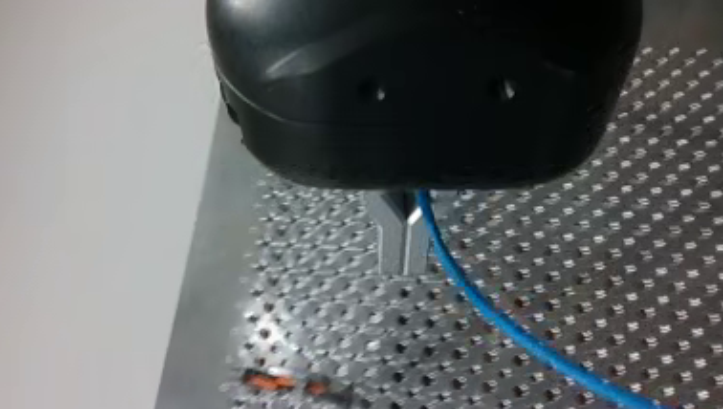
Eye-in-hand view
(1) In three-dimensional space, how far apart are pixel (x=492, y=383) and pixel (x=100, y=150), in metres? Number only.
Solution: 0.383
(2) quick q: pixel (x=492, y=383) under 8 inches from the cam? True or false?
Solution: False.
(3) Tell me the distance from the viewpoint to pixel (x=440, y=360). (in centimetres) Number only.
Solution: 39.5
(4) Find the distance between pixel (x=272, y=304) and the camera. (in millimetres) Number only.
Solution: 429
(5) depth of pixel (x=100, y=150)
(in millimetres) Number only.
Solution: 517
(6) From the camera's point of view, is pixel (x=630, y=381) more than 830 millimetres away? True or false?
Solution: False.
